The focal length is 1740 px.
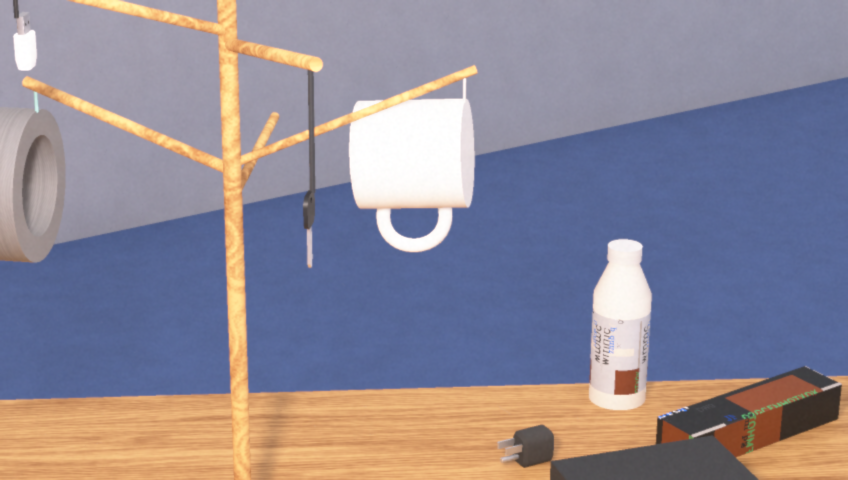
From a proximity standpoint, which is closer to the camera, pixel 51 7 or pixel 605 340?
pixel 605 340

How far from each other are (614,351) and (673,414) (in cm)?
9.3

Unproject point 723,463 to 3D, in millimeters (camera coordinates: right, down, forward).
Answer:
(227, 169, 1319)

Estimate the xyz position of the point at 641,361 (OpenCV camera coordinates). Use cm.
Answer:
(19.5, 10.9, 156.1)

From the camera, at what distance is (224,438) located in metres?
1.51

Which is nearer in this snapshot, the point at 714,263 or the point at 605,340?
the point at 605,340

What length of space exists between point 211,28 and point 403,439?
0.48 metres

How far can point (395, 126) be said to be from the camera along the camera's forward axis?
48.25 inches

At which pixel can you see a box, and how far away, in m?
[757,412], 1.489 m

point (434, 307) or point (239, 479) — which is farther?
point (434, 307)

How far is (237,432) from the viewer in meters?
1.29

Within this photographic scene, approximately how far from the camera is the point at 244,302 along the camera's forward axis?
125.8 centimetres

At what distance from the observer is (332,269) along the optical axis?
352.7cm

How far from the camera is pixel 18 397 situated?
117.26 inches

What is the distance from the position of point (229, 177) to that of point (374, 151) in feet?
0.34

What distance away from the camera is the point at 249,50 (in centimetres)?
114.8

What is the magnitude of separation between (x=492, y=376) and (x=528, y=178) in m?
1.06

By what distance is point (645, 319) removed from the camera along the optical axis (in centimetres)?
154.7

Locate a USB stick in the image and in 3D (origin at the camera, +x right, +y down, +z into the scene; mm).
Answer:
(25, 43), at (-243, -120, 1063)
